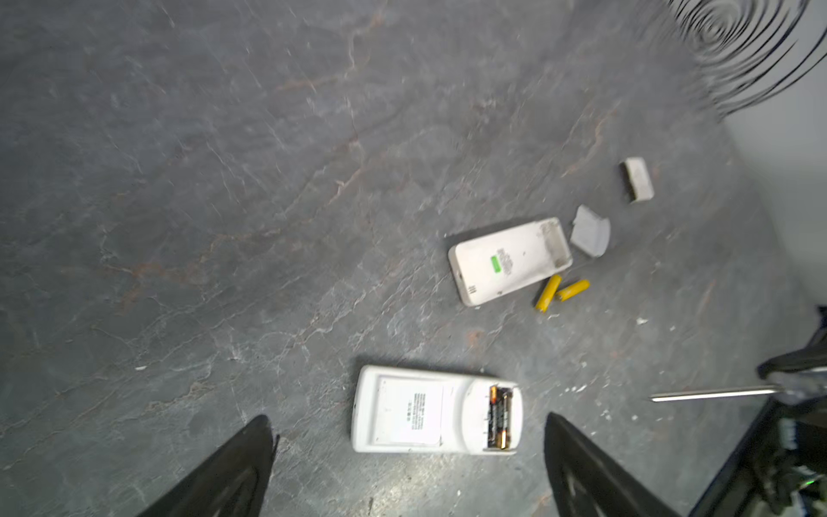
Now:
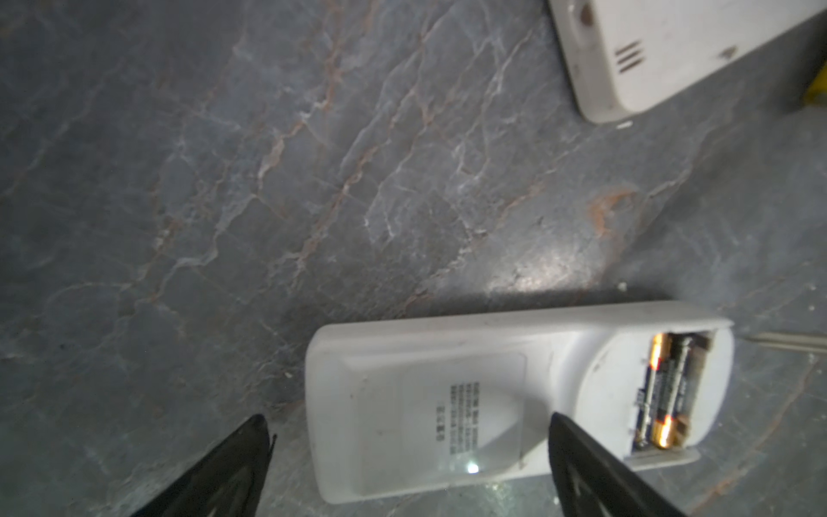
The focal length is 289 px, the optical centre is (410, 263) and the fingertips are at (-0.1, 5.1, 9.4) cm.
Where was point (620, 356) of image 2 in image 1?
[477, 391]
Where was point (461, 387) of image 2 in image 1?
[418, 395]
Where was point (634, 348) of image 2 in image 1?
[482, 389]
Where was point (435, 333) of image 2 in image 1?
[410, 370]
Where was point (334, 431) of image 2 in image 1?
[367, 407]
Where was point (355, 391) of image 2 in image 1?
[379, 387]
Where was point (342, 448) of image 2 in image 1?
[368, 416]
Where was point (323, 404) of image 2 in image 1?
[364, 393]
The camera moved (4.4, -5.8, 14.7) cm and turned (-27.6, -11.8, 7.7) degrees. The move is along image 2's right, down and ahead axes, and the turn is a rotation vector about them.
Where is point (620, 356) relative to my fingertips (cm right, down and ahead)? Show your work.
Same point in image 1: (477, 391)
Lens distortion: small, but non-square pixels can throw off triangulation
Depth by eye: about 9.2 cm
Right of the camera: about 6.7 cm
Down from the camera: about 2.8 cm
Offset = (right, down, depth) - fingertips = (6.7, 2.8, 9.2) - (-0.1, 5.1, 9.4) = (6.8, -2.3, -0.2) cm
Is that point where the fingertips would close? no
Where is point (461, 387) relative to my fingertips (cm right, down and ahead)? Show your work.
Same point in image 1: (418, 395)
Lens distortion: small, but non-square pixels can throw off triangulation
Depth by eye: about 8.8 cm
Right of the camera: about 1.6 cm
Down from the camera: about 3.5 cm
Offset = (right, down, depth) - fingertips = (1.6, 3.5, 8.8) - (-0.1, 5.1, 9.4) = (1.7, -1.6, -0.6) cm
Is that point where the fingertips would close? maybe
